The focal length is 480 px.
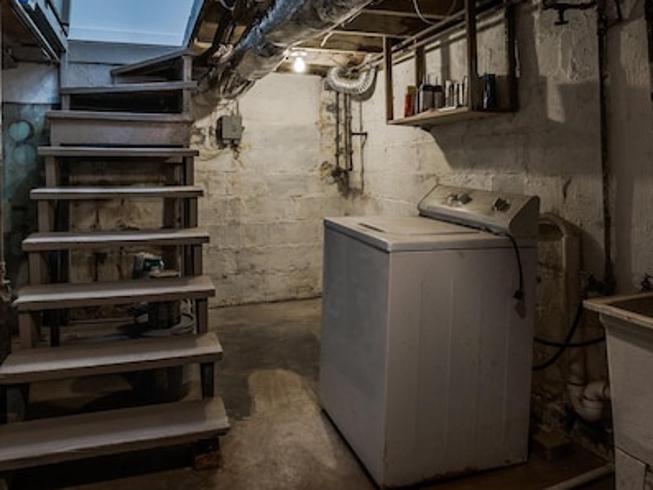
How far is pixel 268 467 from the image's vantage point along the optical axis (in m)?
2.20

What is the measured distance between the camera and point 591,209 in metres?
2.16

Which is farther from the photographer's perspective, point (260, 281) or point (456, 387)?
point (260, 281)

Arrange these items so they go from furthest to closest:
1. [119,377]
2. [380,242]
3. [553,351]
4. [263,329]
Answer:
[263,329] > [119,377] > [553,351] > [380,242]

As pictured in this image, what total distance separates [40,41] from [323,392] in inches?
110

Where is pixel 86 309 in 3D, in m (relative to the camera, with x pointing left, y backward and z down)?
(1.89, -3.81, 0.49)

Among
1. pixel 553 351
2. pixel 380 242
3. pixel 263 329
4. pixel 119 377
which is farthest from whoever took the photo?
pixel 263 329

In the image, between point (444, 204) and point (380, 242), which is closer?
point (380, 242)

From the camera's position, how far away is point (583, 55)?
2.09m

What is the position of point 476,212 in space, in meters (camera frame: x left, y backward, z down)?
(-0.68, -2.21, -0.16)

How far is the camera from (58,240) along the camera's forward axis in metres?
2.30

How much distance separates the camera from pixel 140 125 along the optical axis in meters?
2.82

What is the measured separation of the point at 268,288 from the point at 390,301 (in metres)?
2.86

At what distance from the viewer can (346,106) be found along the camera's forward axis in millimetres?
4548

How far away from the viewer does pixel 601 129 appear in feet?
6.71

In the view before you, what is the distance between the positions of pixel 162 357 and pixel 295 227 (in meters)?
2.60

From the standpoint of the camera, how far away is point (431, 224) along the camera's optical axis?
7.59 ft

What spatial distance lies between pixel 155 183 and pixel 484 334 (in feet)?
9.35

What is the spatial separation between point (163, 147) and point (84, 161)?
1.21 m

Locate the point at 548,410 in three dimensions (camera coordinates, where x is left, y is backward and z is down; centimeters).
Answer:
(-109, -250, 80)

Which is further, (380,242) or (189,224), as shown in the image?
(189,224)

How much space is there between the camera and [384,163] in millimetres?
4056

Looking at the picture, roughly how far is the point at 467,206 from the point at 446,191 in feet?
1.08
